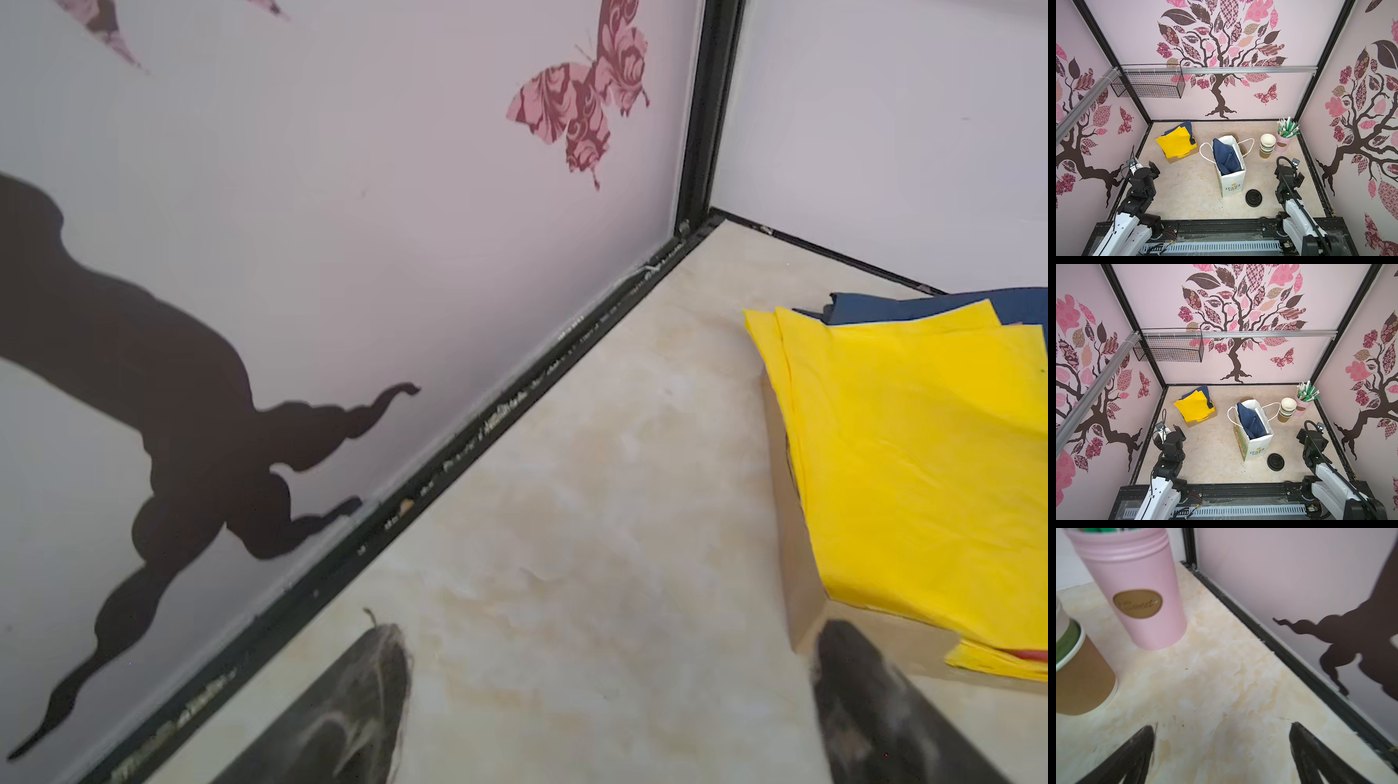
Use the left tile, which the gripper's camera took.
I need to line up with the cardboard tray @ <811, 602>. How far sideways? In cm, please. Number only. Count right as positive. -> 10.6
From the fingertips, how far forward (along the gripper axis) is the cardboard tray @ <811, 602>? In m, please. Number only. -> 0.120
